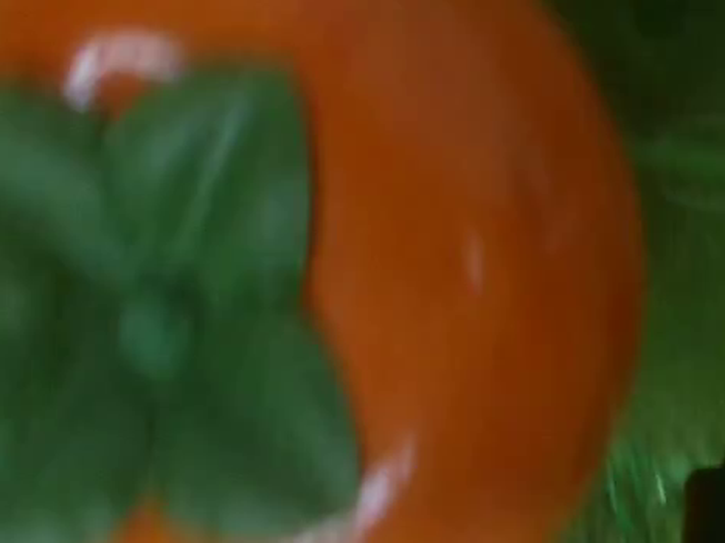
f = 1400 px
Prompt: Can you tell me which is farther away, the point at [346, 360] or the point at [714, 360]?
(A) the point at [714, 360] (B) the point at [346, 360]
Response: (A) the point at [714, 360]

Prompt: Checking: how far is the point at [346, 360] from the point at [160, 525]?
Response: 2.2 cm

Prompt: i need the depth for the point at [396, 155]
(A) 26.2 cm (B) 5.6 cm (C) 56.7 cm (D) 12.1 cm
Response: (D) 12.1 cm

Prompt: please estimate depth for the point at [531, 413]
(A) 21.4 cm (B) 12.4 cm
Response: (B) 12.4 cm

Prompt: Compute the depth of the point at [306, 287] in camera coordinates.
(A) 4.1 cm (B) 7.1 cm (C) 2.4 cm (D) 12.0 cm
Response: (D) 12.0 cm

Prompt: Between the point at [396, 155] and the point at [714, 360], what's the distance?
(A) 14.1 cm (B) 7.3 cm
Response: (B) 7.3 cm

